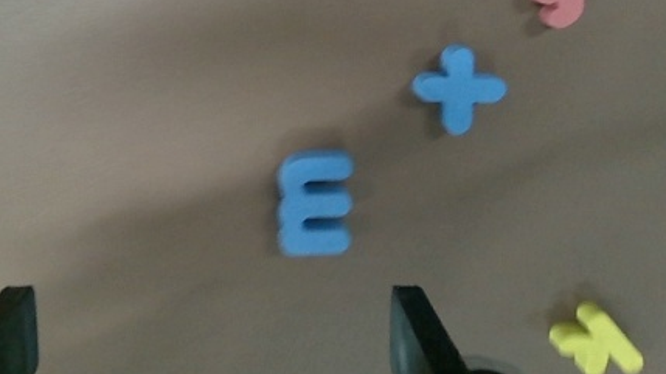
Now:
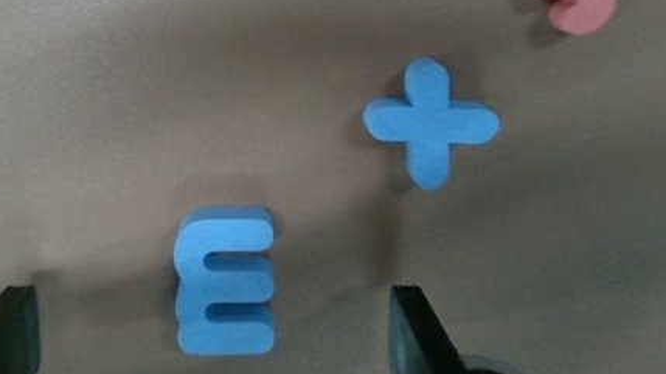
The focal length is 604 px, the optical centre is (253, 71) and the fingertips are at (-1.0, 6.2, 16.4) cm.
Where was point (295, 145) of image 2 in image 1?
[362, 104]
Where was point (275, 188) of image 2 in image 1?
[350, 135]
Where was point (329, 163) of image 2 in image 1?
[387, 117]
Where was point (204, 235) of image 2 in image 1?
[302, 169]
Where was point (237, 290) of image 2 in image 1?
[324, 208]
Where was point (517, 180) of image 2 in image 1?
[517, 128]
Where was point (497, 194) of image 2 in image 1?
[503, 138]
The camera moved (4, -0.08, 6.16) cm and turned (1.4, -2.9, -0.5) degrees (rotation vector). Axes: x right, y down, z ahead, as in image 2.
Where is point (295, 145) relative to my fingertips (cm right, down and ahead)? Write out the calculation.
Same point in image 1: (362, 104)
Lens distortion: small
Corrected for the turn = (362, 104) rotated by (-1.4, 2.9, 0.5) degrees = (394, 120)
Shift in x = 394 - 295 = 99 px
Pixels from centre = 394 - 253 = 141 px
Depth = (focal length * move right - pixels from centre * move ahead) / shift = (604 * 4 - 141 * 6.16) / 99 = (2416 - 868.56) / 99 = 1547.44 / 99 = 15.6 cm
Right of the camera = (x - centre x) * depth / focal length = (295 - 253) * 15.6 / 604 = 1.1 cm
Down from the camera = (y - centre y) * depth / focal length = (145 - 71) * 15.6 / 604 = 1.9 cm
Offset = (right, down, depth) - fingertips = (1.1, 1.9, 15.6) - (-1.0, 6.2, 16.4) = (2.1, -4.3, -0.8) cm
Between the fingers? no
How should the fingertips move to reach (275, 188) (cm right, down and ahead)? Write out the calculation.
Same point in image 1: (350, 135)
Lens distortion: small
Corrected for the turn = (350, 135) rotated by (-1.4, 2.9, 0.5) degrees = (381, 152)
Shift in x = 381 - 275 = 106 px
Pixels from centre = 381 - 253 = 128 px
Depth = (focal length * move right - pixels from centre * move ahead) / shift = (604 * 4 - 128 * 6.16) / 106 = (2416 - 788.48) / 106 = 1627.52 / 106 = 15.4 cm
Right of the camera = (x - centre x) * depth / focal length = (275 - 253) * 15.4 / 604 = 0.6 cm
Down from the camera = (y - centre y) * depth / focal length = (188 - 71) * 15.4 / 604 = 3.0 cm
Offset = (right, down, depth) - fingertips = (0.6, 3.0, 15.4) - (-1.0, 6.2, 16.4) = (1.6, -3.2, -1.0) cm
Between the fingers? no
